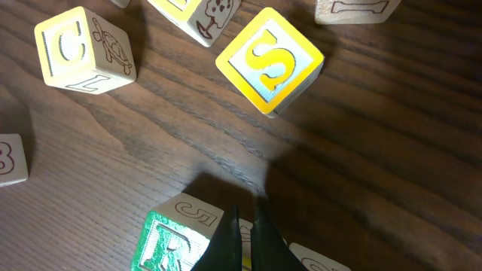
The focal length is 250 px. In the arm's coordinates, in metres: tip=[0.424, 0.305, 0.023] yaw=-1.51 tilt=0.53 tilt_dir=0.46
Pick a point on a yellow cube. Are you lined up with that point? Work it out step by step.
Yellow cube: at (269, 61)
Where the gripper would land: (250, 207)
Gap right in the image ≈ 0.013 m
Gap up in the image ≈ 0.061 m
Image right, in the arm's axes = (cos(yaw), sin(yaw)) = (cos(-1.51), sin(-1.51)) = (0.061, -0.998)
Image up, in the arm's axes = (-sin(yaw), cos(yaw)) = (0.998, 0.061)
Move = gap right · image right + gap up · image up = 0.013 · (0.061, -0.998) + 0.061 · (0.998, 0.061) = (0.062, -0.009) m
New position = tip + move = (0.424, 0.305) + (0.062, -0.009) = (0.486, 0.296) m
Distance to move = √(0.062² + (-0.009)²) = 0.063 m
Lined up (within 0.02 m)? 0.063 ≥ 0.02, so no
